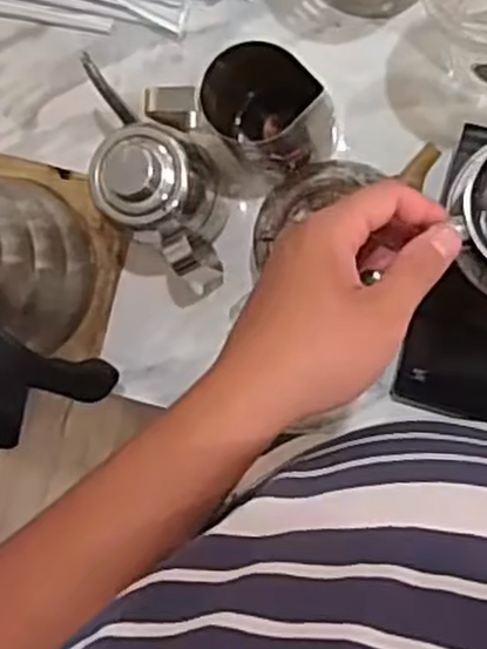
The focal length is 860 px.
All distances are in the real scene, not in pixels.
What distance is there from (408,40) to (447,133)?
72 millimetres

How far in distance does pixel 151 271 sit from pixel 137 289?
0.052 feet

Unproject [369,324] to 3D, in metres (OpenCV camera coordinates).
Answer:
(0.056, 0.000, 0.377)

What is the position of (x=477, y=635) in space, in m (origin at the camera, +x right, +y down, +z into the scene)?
(0.070, 0.093, 0.257)

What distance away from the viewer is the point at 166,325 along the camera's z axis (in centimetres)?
61.4

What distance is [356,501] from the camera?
0.334 m

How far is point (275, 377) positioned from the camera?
1.226 ft

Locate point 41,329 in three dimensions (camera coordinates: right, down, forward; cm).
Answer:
(-13.5, 0.3, 59.6)

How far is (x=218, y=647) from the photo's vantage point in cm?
25.9

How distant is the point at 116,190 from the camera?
0.520 metres

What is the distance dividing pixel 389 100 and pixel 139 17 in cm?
18.8

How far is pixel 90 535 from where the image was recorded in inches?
14.45

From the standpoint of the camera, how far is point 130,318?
620 millimetres

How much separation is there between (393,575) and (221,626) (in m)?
0.059

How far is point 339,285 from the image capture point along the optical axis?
0.382m

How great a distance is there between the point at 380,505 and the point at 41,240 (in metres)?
0.331

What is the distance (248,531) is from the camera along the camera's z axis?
332 mm
